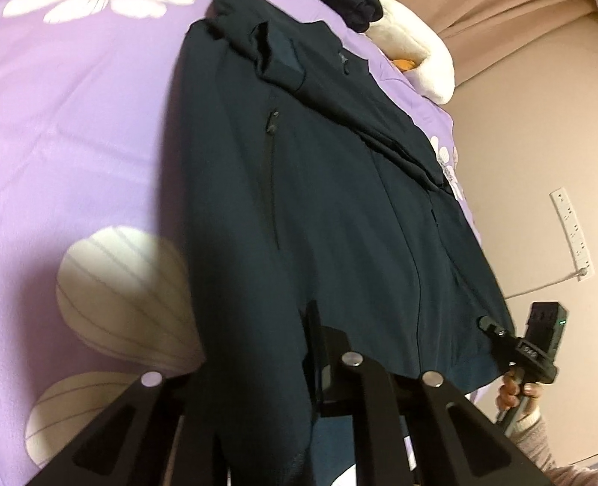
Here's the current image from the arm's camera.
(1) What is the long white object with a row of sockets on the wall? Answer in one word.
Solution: Powerstrip
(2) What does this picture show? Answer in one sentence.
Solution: It shows a dark garment laid out on a purple floral bed, with a black gripper in the foreground and a hand-held gripper at the right.
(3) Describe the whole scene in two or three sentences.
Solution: A dark zip-up garment is spread out on a bed covered with a light purple sheet printed with large white flowers. A black gripper reaches in from the bottom, and at the right a hand holds another black gripper device near the garment's edge. In the background there are a plain wall with a white power strip, a curtain, and a white plush item.
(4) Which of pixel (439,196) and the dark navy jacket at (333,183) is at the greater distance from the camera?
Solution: pixel (439,196)
